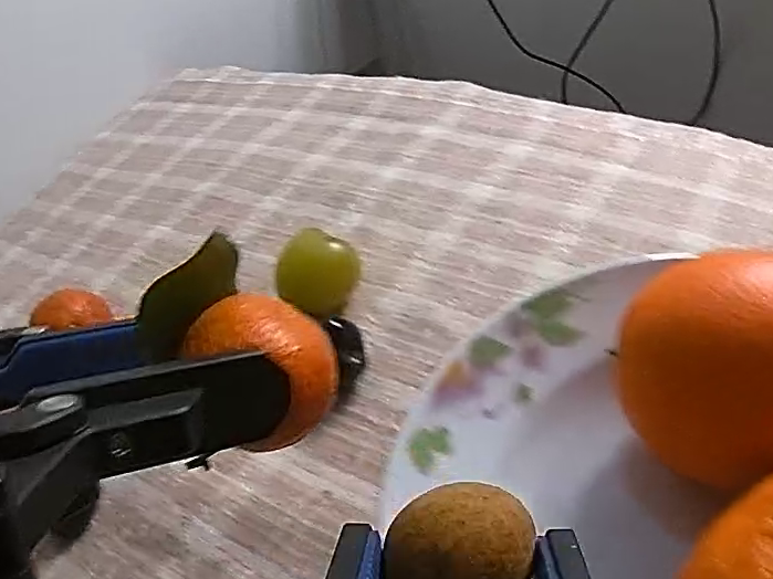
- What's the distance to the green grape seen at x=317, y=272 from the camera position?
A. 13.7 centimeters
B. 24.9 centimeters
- B
